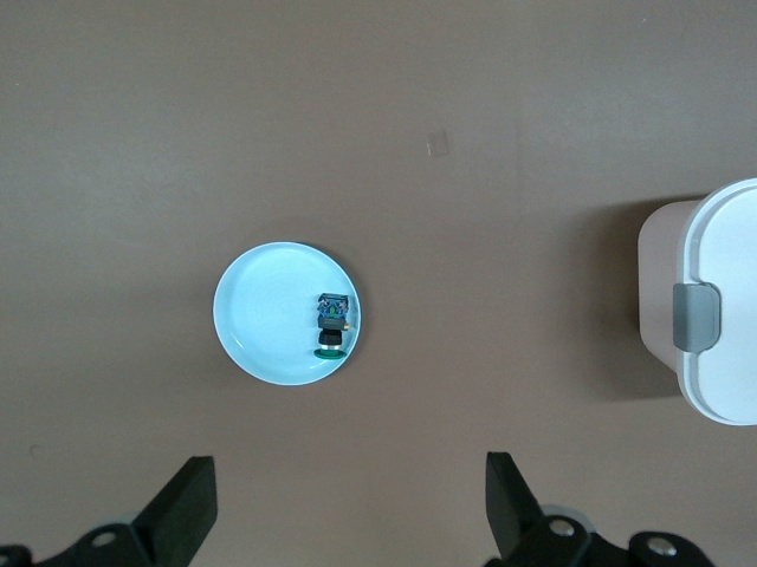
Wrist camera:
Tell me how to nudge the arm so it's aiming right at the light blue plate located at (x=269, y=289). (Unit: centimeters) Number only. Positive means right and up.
(-13.4, 2.4)
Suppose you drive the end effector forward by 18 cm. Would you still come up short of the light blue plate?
yes
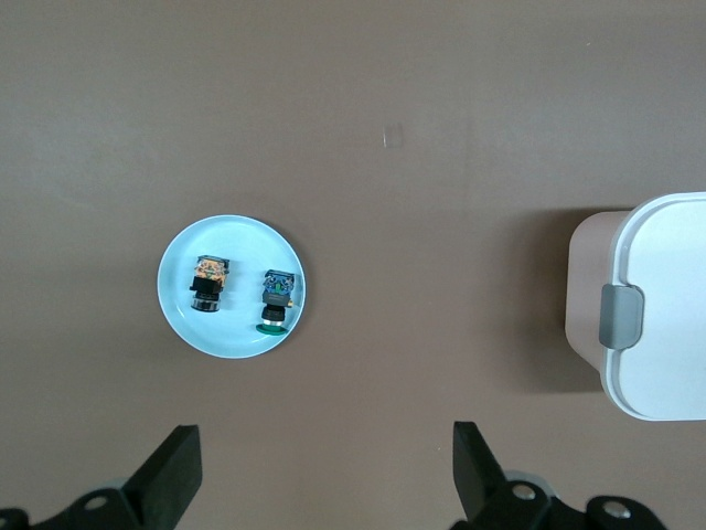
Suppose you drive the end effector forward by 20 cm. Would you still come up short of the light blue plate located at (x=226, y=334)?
yes
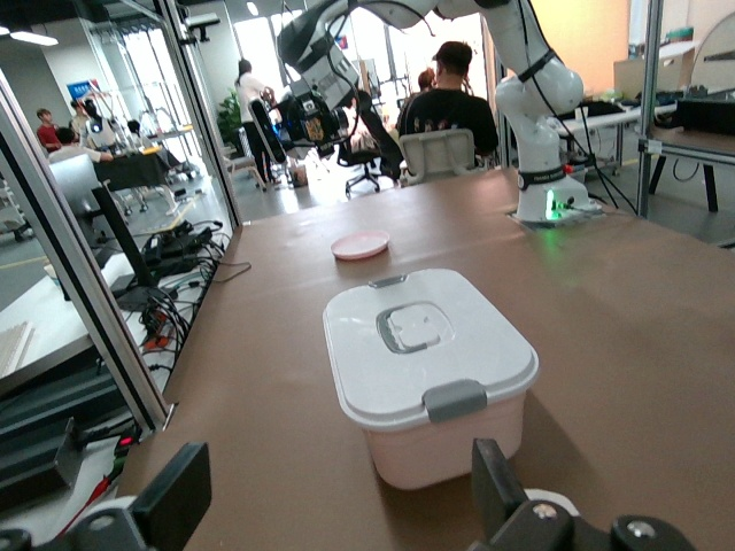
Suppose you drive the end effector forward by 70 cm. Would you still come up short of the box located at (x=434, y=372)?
no
